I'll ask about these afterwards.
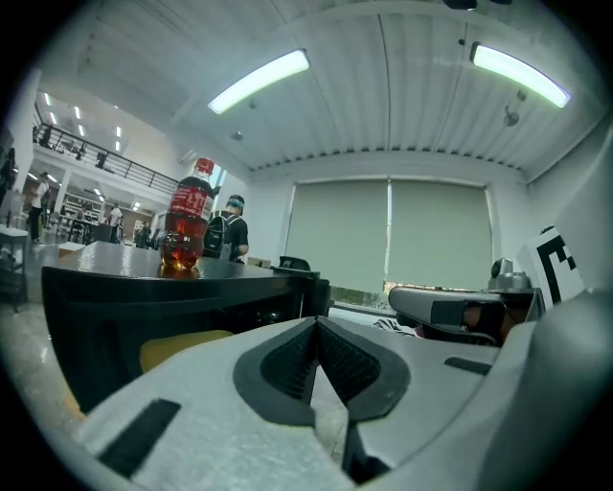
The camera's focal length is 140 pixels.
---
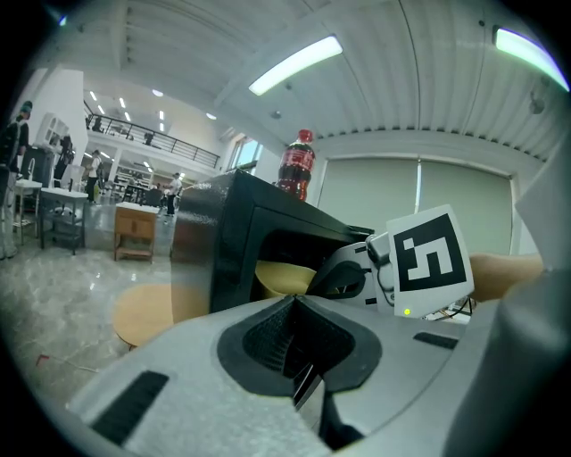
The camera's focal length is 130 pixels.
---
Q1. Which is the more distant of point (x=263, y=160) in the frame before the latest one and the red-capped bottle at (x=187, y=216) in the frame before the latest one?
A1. I think point (x=263, y=160) in the frame before the latest one.

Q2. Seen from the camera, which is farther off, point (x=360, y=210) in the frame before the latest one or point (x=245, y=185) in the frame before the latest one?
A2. The farther one is point (x=245, y=185) in the frame before the latest one.

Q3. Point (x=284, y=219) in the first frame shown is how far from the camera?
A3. 8.2 ft.

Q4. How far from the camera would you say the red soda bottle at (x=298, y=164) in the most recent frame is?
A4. It's roughly 0.7 ft from the lens.

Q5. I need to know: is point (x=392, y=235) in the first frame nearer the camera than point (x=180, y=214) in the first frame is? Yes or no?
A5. no

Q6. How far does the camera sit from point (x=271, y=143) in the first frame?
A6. Close to 6.9 ft.

